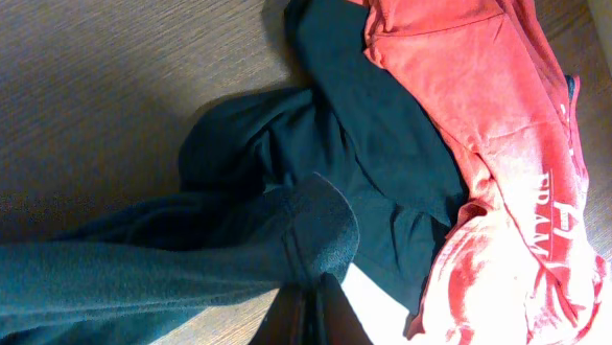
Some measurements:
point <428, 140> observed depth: 320mm
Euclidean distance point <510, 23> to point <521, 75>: 52mm
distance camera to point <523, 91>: 334mm
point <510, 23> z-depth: 324mm
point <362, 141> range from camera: 317mm
